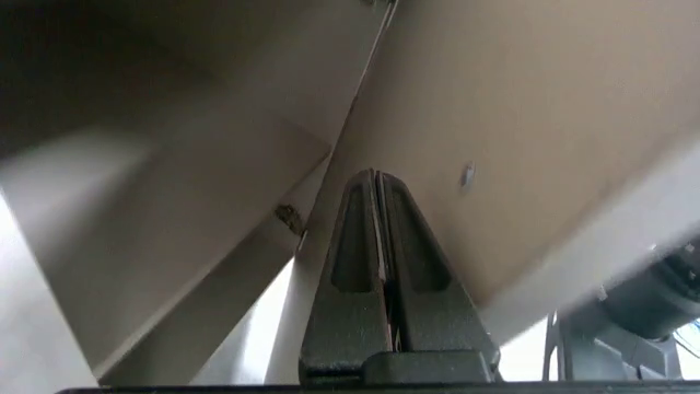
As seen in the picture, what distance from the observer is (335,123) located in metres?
0.499

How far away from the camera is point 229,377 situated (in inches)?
25.27

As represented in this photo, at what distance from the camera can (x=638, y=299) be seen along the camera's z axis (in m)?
0.393
